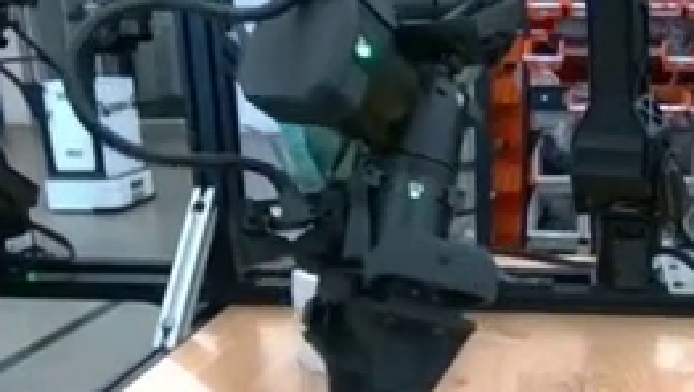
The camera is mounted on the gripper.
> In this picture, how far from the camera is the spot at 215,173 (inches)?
29.8 inches.
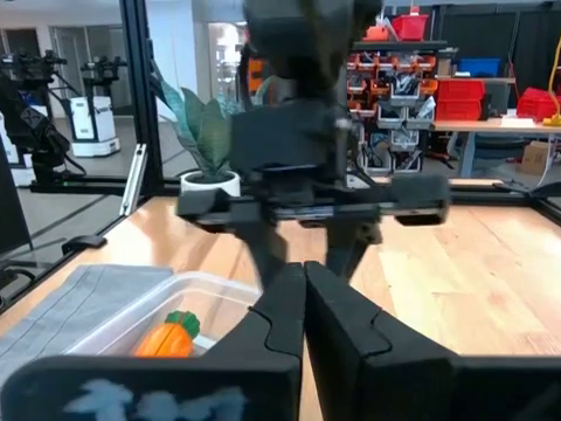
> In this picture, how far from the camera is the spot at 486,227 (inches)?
23.4 inches.
